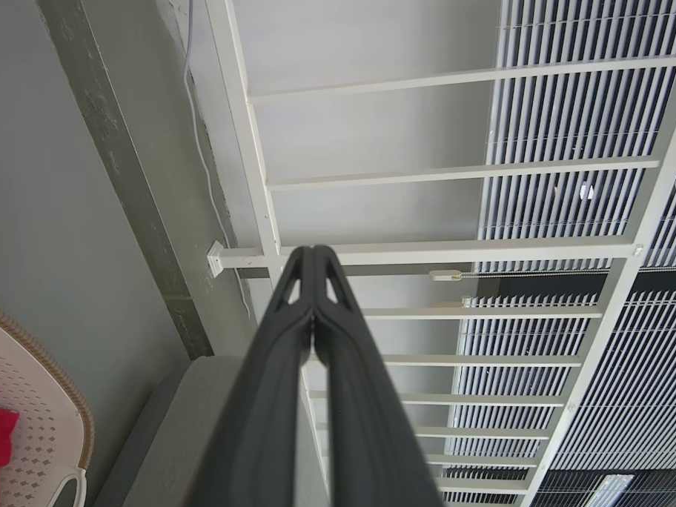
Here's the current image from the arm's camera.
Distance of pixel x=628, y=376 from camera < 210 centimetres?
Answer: yes
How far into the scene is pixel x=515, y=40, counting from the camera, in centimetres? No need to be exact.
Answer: 72 centimetres
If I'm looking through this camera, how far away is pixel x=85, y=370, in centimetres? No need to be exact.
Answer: 56 centimetres
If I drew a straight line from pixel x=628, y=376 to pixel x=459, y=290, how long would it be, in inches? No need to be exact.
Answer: 24 inches
